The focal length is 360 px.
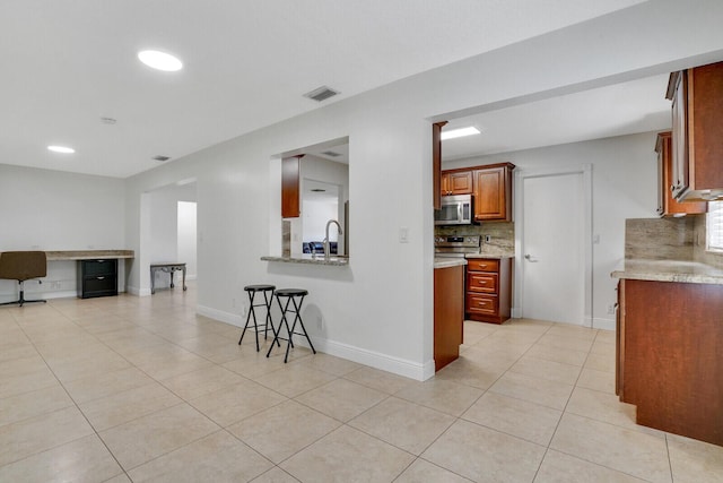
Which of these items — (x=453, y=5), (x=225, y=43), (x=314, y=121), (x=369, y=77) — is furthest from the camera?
(x=314, y=121)

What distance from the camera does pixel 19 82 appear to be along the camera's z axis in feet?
9.34

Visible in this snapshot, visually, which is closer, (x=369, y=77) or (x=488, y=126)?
(x=369, y=77)

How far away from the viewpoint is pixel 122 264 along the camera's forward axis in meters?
7.46

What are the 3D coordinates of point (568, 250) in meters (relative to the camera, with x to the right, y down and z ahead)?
(2.71, 0.12, 4.68)

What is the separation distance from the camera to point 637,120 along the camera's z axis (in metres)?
3.65

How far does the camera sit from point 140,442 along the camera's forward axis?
1914 mm

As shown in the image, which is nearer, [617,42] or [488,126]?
[617,42]

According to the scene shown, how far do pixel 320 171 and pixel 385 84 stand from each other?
9.34 feet

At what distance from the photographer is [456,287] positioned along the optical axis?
336 cm

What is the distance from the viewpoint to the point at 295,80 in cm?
287

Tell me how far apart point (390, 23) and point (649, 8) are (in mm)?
1357

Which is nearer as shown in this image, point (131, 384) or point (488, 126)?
point (131, 384)

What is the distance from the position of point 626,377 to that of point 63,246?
8.58 m

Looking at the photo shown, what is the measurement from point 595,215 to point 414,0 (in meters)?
3.71

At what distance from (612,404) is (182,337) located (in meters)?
3.95

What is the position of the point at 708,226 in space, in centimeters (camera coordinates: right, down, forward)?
(316, -13, 326)

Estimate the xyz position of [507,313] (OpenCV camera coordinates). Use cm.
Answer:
(202, 100, 494)

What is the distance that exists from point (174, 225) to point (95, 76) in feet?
18.9

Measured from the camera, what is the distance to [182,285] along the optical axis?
830cm

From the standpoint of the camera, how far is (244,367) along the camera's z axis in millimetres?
3039

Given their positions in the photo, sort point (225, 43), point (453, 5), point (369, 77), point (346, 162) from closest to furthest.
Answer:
point (453, 5)
point (225, 43)
point (369, 77)
point (346, 162)

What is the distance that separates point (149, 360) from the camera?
3.22 m
